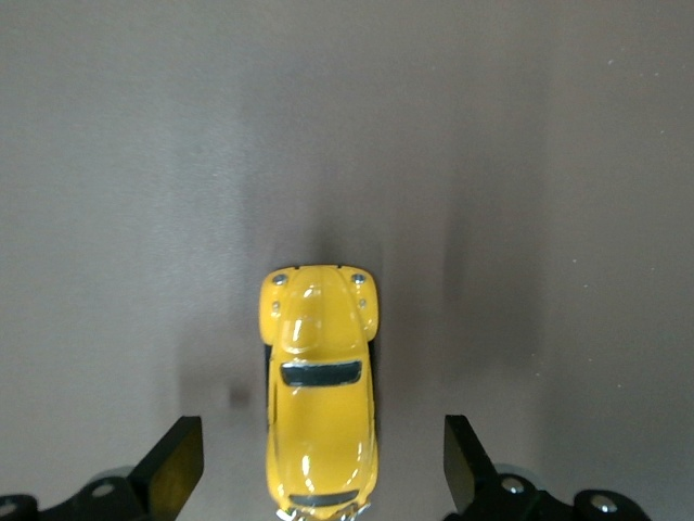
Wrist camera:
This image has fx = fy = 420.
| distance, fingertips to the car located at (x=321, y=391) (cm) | 2.1 |
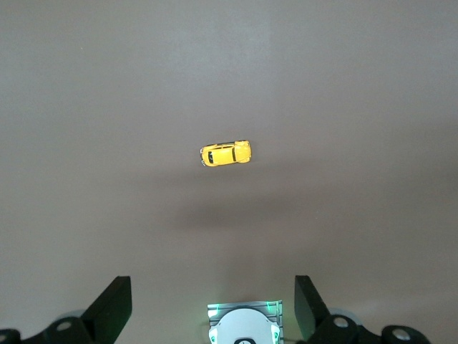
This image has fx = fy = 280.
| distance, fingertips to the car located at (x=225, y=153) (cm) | 43.1 |
